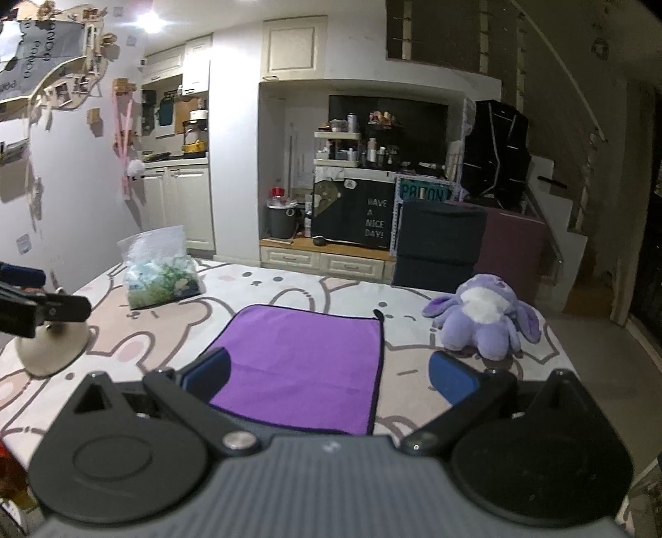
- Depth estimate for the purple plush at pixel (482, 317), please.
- 20.2 in.
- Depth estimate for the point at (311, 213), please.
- 93.4 in.
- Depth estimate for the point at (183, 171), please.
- 91.1 in.
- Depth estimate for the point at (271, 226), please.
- 96.5 in.
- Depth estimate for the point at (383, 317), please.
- 24.6 in.
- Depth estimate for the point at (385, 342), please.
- 21.8 in.
